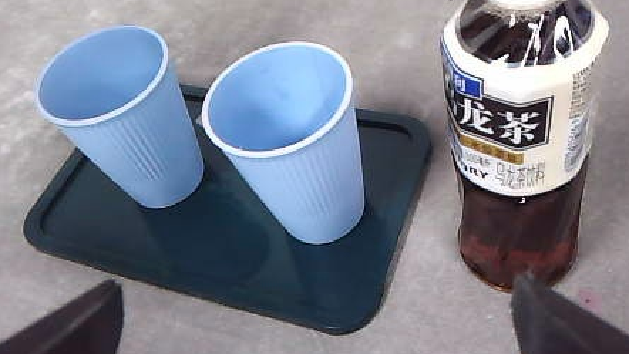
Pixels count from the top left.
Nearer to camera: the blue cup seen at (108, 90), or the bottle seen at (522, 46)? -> The bottle
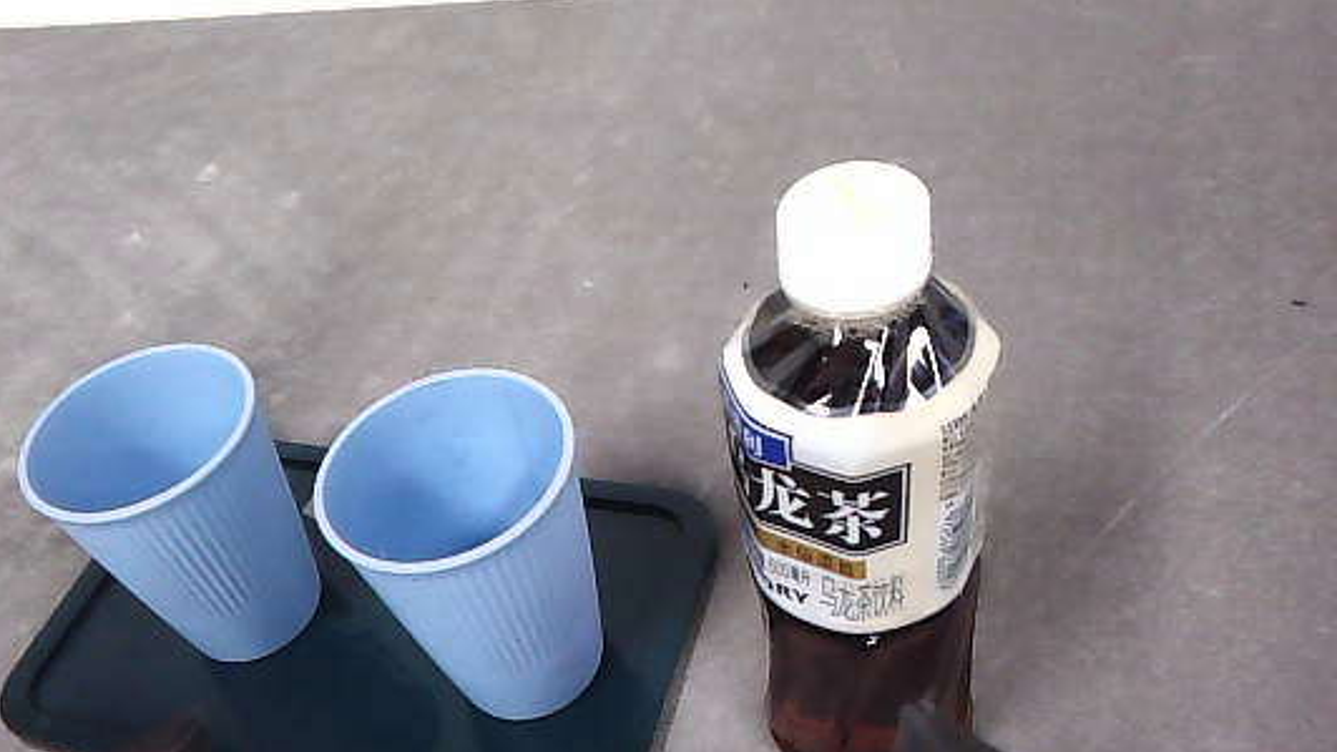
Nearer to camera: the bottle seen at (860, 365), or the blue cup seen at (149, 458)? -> The bottle
